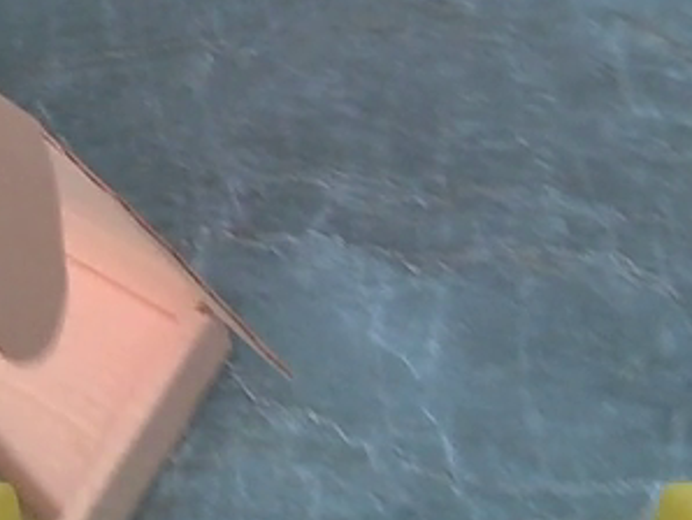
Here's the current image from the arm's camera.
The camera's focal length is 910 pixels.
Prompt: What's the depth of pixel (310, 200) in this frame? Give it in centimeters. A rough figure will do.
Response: 27 centimeters

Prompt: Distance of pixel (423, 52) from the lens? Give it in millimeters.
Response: 278 millimeters

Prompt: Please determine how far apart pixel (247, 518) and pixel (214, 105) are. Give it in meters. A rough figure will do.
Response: 0.12 meters

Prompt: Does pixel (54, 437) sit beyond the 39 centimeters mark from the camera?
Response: no

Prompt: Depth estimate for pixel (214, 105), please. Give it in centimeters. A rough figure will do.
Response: 28 centimeters

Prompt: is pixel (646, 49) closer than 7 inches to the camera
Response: no

